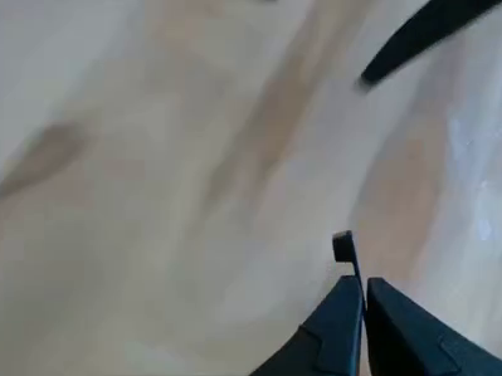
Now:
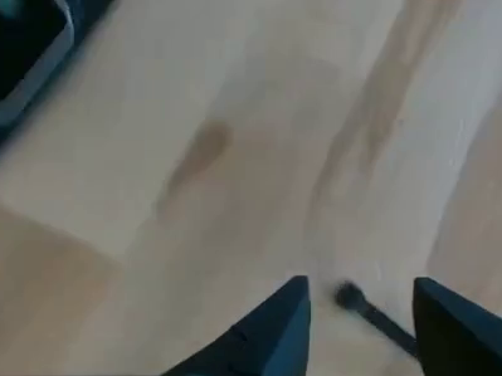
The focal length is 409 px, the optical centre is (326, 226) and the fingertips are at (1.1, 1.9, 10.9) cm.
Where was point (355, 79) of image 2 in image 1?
[249, 89]
